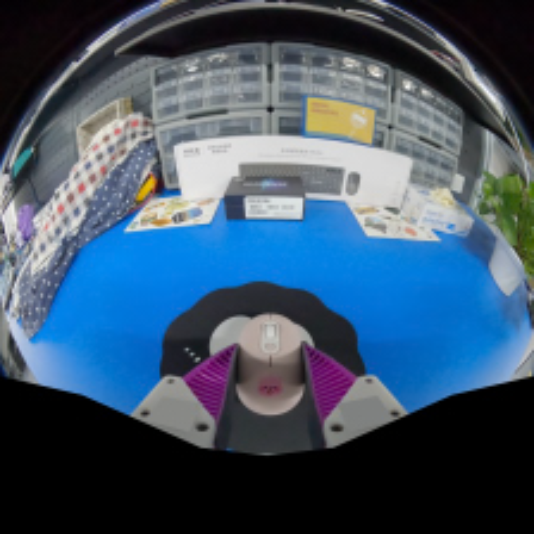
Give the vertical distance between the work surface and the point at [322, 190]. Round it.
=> about 3 cm
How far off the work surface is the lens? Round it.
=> about 21 cm
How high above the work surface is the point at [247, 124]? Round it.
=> about 17 cm
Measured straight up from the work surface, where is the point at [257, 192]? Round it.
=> about 5 cm
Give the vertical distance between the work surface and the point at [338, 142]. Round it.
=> about 14 cm
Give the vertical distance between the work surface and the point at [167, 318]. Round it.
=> about 0 cm
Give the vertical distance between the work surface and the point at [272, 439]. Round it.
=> about 0 cm
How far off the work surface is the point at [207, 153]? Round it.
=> about 11 cm
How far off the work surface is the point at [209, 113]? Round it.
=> about 20 cm
